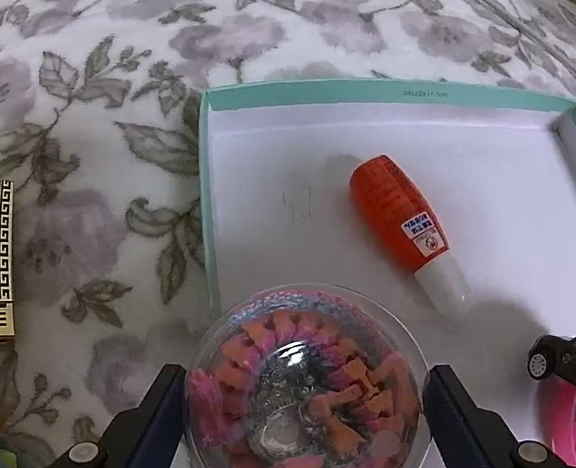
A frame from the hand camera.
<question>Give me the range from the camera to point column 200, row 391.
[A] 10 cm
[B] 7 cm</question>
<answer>[A] 10 cm</answer>
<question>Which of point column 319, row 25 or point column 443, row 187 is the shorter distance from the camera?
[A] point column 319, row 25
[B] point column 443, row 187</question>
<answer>[B] point column 443, row 187</answer>
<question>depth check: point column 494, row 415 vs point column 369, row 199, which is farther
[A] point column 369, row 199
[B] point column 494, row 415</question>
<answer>[A] point column 369, row 199</answer>
